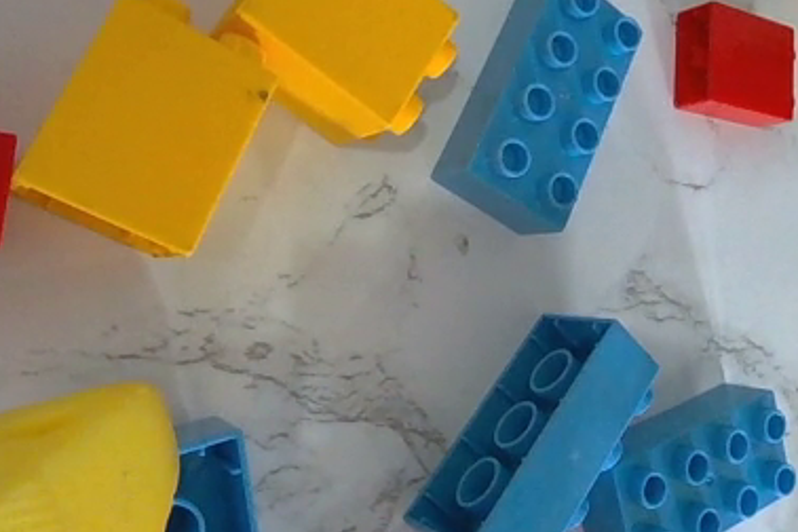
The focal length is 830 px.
Scanning the photo from the right edge inward, does the long blue lego at [503, 499] show up later than the yellow lego at [349, 28]? no
Working right-to-left across the frame, which of the yellow lego at [349, 28] and the long blue lego at [503, 499] gets handled last, the yellow lego at [349, 28] or the long blue lego at [503, 499]? the yellow lego
